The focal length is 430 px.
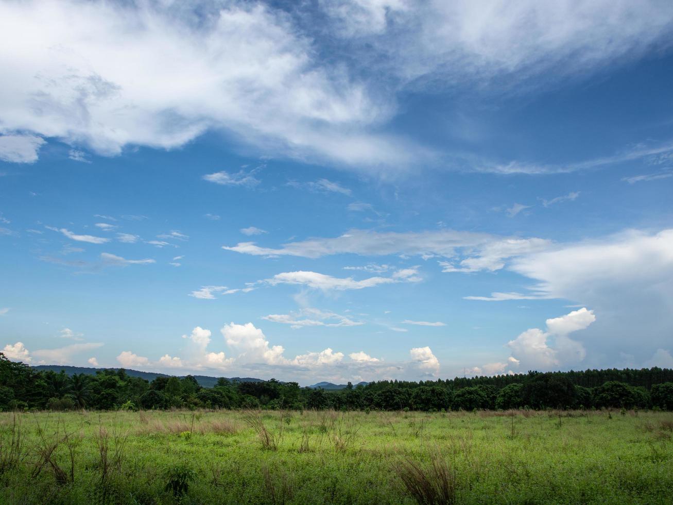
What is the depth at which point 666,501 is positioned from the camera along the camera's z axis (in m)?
7.13

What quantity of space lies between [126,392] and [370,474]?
53008 millimetres

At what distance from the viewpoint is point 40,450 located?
327 inches

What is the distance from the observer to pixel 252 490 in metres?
7.53

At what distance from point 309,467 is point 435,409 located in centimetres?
3451

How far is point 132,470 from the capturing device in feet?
27.8

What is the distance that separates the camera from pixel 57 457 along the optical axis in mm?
9720

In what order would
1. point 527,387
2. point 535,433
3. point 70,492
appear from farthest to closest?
1. point 527,387
2. point 535,433
3. point 70,492

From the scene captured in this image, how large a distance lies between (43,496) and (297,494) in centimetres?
409

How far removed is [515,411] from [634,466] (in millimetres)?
20252

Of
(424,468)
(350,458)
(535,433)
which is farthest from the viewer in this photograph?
(535,433)

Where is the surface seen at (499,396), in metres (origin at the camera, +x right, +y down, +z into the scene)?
(15.80, 13.98, 42.39)

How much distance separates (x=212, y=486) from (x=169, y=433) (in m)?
7.33

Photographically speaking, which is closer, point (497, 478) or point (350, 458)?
point (497, 478)

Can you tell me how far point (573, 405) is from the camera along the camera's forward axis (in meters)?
40.5

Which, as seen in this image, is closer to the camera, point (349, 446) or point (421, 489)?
point (421, 489)

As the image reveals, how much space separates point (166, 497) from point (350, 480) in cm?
335

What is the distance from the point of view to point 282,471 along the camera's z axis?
333 inches

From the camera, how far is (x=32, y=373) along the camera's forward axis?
53.9 meters

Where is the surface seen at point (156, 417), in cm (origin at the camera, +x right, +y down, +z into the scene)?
(-865, 792, 2034)

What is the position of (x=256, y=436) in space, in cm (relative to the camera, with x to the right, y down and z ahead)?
(-258, 589, 1363)

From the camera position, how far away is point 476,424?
69.0ft

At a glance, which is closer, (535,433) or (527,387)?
(535,433)
